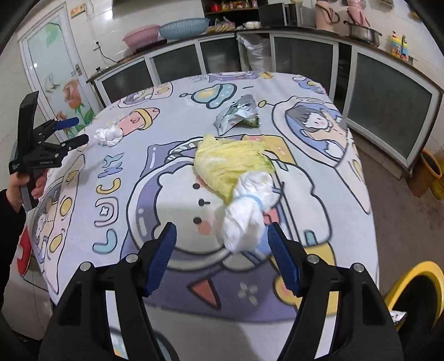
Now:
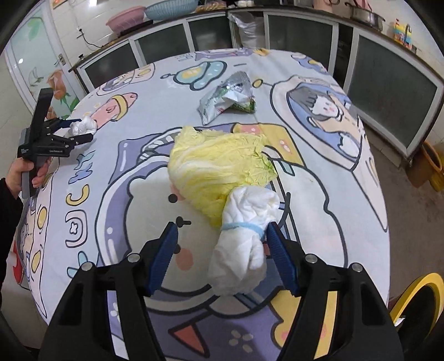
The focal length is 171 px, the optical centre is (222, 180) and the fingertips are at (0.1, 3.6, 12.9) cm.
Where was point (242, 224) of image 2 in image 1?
[246, 195]
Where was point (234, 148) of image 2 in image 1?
[243, 150]
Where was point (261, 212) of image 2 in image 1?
[258, 187]
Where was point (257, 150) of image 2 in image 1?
[259, 151]
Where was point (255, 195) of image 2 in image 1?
[254, 175]
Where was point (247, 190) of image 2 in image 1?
[249, 173]
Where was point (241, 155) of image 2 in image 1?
[247, 155]
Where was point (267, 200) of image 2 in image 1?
[262, 178]
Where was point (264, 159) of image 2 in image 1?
[265, 158]
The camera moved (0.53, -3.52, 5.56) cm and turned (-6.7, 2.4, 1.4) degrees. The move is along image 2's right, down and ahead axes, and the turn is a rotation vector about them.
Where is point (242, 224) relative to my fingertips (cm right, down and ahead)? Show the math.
Match in image 1: (246, 195)
Lens distortion: small
Without the rotation = (246, 195) rotated by (6.7, -2.4, -1.4) degrees = (239, 174)
Disparity in y = 174 - 224 = -50 px
Pixels from centre = 174 - 180 = -6 px
Depth = (focal length × move down - pixels from centre × move ahead) / disparity = (171 × (-3.52) - (-6) × 5.56) / (-50) = (-601.92 - (-33.36)) / (-50) = -568.56 / (-50) = 11.4 cm
Right of the camera = (x - centre x) × depth / focal length = (242 - 222) × 11.4 / 171 = 1.3 cm
Down from the camera = (y - centre y) × depth / focal length = (224 - 180) × 11.4 / 171 = 2.9 cm
From the fingertips = (right, down, depth) - fingertips = (1.3, 2.9, 11.4) - (0.1, 3.6, 12.9) = (1.2, -0.7, -1.5) cm
Between the fingers? maybe
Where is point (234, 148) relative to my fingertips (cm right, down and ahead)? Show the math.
Match in image 1: (243, 150)
Lens distortion: small
Without the rotation = (243, 150) rotated by (6.7, -2.4, -1.4) degrees = (235, 129)
Disparity in y = 129 - 148 = -19 px
Pixels from centre = 129 - 180 = -51 px
Depth = (focal length × move down - pixels from centre × move ahead) / disparity = (171 × (-3.52) - (-51) × 5.56) / (-19) = (-601.92 - (-283.56)) / (-19) = -318.36 / (-19) = 16.8 cm
Right of the camera = (x - centre x) × depth / focal length = (234 - 222) × 16.8 / 171 = 1.2 cm
Down from the camera = (y - centre y) × depth / focal length = (148 - 180) × 16.8 / 171 = -3.1 cm
From the fingertips = (right, down, depth) - fingertips = (1.2, -3.1, 16.8) - (0.1, 3.6, 12.9) = (1.1, -6.7, 3.9) cm
Between the fingers? no
